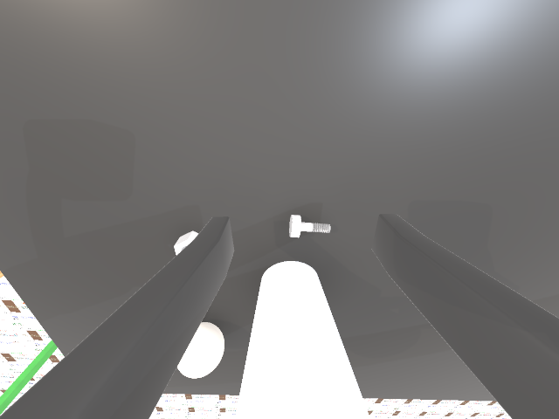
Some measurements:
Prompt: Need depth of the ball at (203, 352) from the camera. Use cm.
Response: 16.1 cm

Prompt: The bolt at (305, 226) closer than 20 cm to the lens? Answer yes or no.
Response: Yes

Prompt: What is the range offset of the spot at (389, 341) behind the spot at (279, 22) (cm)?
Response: 12.7 cm

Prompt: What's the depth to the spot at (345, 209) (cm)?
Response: 13.6 cm

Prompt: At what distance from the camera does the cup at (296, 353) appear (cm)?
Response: 9.5 cm

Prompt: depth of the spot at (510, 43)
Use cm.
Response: 9.4 cm

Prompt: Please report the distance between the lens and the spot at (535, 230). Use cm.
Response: 14.8 cm

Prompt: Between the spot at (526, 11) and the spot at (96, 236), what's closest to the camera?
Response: The spot at (526, 11)

